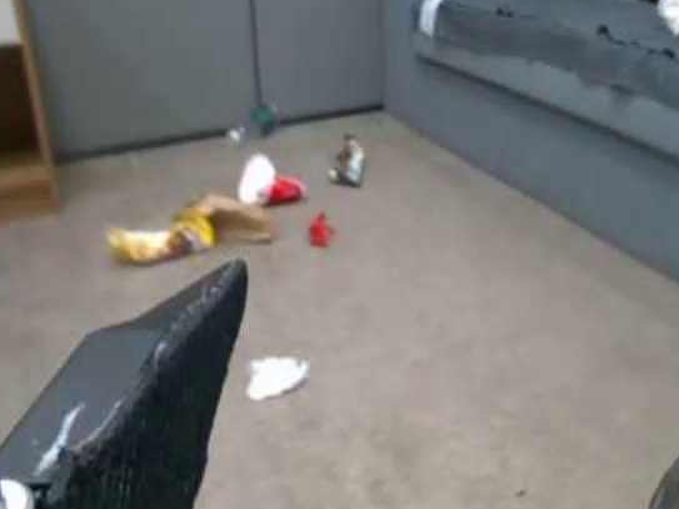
Based on this photo, what's the distance between the surface at column 189, row 154 and the surface at column 140, row 160?
A: 0.18 m
B: 0.11 m
Answer: B
Give me the depth of the surface at column 552, row 79.
A: 2.15 m
B: 1.17 m
C: 0.64 m
Answer: B
I want to know how far the surface at column 189, row 154 is from the camera.
A: 1.60 m
B: 3.35 m
C: 7.01 m
D: 14.69 m
Answer: A
Can you tell if the surface at column 73, row 179 is more than 0.8 m away from the camera?
A: Yes
B: No
Answer: A
camera to the surface at column 90, row 149 distance pls
A: 1.60 m
B: 6.64 m
C: 3.25 m
Answer: A
